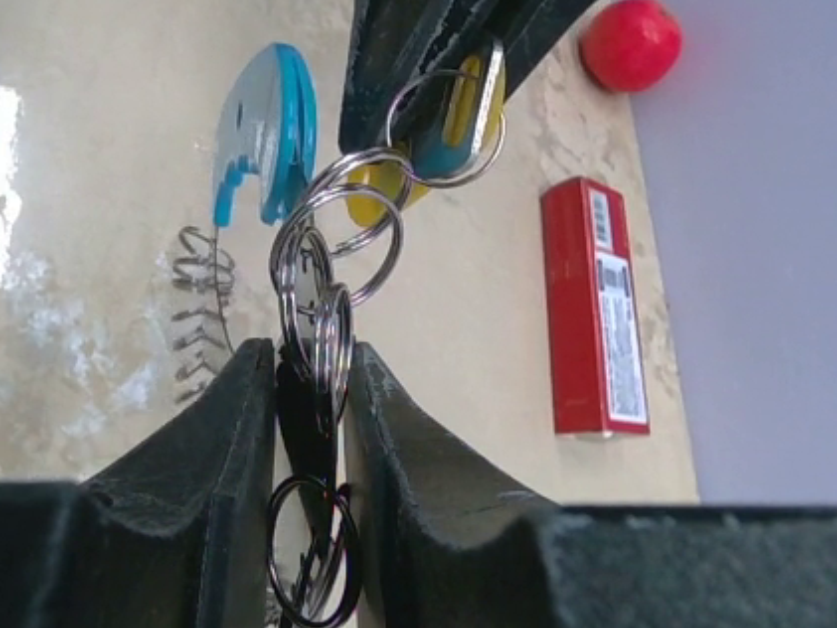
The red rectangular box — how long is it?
~185 millimeters.
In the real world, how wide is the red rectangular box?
~61 millimeters.
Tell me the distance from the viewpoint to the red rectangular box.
~541 millimeters.
